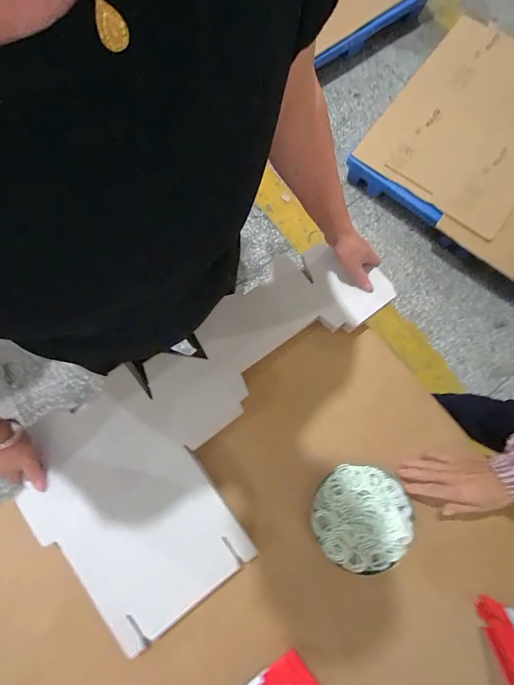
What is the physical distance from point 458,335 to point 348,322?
99.3 cm

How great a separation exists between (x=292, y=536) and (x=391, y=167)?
1.42 m

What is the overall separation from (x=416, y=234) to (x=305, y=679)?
4.799 feet

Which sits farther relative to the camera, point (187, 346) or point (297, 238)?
point (297, 238)

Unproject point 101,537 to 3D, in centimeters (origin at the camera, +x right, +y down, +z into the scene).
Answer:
(-24.4, 30.5, 50.2)

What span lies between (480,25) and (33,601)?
277.8 cm

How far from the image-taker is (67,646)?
878 millimetres

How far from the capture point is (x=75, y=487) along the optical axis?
51.5cm

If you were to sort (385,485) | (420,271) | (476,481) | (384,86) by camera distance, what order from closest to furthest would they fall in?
(476,481) → (385,485) → (420,271) → (384,86)

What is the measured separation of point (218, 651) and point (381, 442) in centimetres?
41.9

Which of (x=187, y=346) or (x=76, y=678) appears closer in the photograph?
(x=187, y=346)

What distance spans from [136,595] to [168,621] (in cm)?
6.0

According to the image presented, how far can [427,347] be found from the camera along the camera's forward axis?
4.284 feet

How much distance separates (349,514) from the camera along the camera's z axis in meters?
0.52

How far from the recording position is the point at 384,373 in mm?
593

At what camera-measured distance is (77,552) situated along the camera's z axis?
49.7 cm

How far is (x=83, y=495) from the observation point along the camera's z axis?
513mm

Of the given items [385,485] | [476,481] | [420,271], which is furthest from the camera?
[420,271]

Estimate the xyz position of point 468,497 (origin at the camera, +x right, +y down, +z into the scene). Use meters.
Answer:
(0.312, 0.229, 0.474)

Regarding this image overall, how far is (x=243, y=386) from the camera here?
548 mm

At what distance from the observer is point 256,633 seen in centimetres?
50.7

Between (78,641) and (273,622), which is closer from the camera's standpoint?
(273,622)

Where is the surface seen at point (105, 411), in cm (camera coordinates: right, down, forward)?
(-25.3, 11.5, 53.5)
